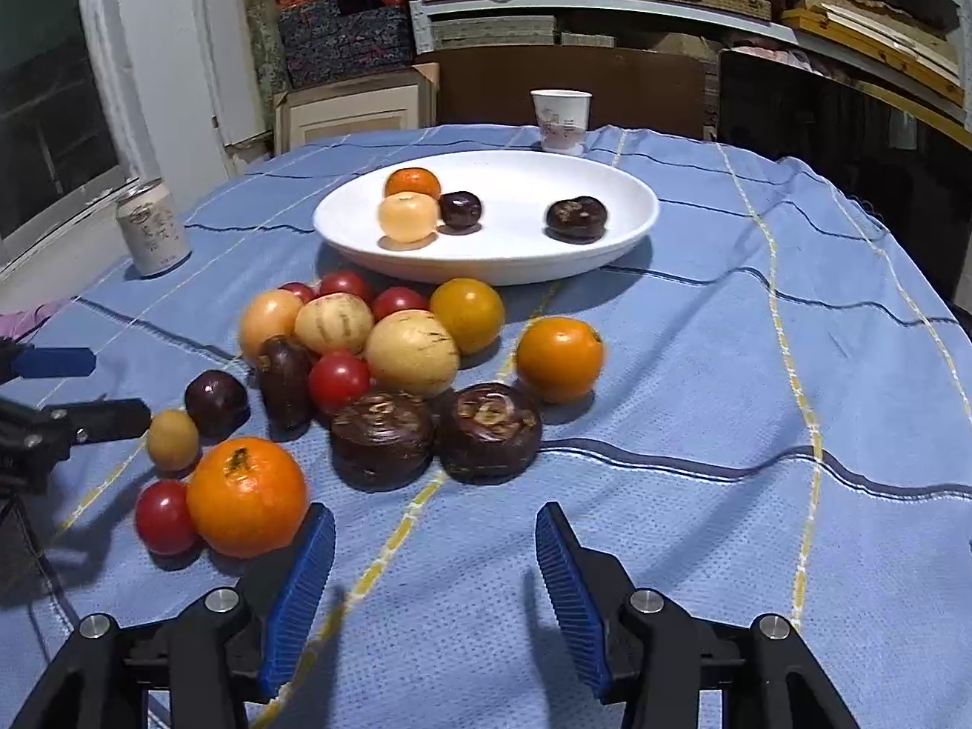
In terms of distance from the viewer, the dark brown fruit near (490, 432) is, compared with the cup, closer.
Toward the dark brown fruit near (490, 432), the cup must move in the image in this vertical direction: down.
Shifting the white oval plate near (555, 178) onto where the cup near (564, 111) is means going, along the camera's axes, 4 cm to the right, 14 cm up and 8 cm forward.
